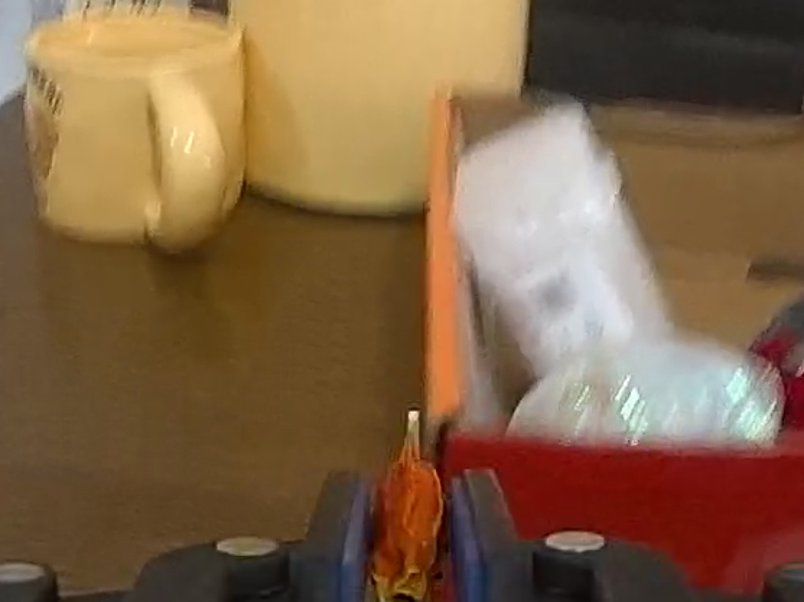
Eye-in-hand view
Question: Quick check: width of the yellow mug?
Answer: roughly 9.4 cm

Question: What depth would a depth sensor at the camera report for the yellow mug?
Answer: roughly 41.5 cm

